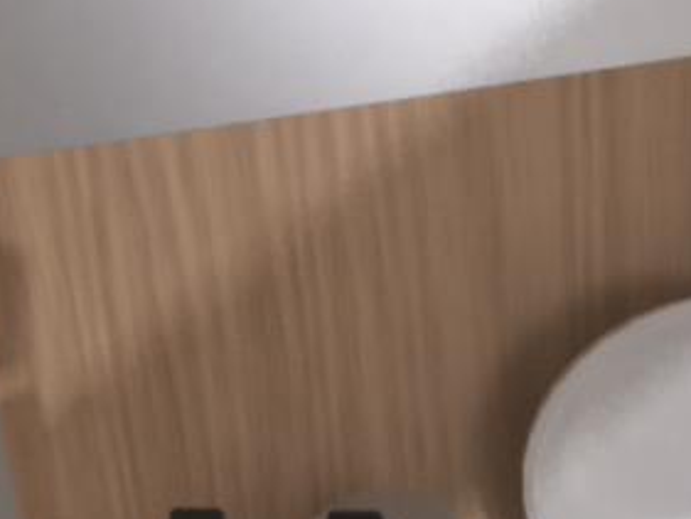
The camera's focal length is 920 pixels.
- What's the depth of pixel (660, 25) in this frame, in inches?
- 10.9 in
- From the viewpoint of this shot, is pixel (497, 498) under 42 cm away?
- Yes
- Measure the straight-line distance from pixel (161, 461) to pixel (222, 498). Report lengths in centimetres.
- 2.4 cm
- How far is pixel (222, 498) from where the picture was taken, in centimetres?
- 29.7 cm
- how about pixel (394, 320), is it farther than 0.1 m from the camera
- Yes
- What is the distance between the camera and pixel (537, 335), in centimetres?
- 29.6 cm
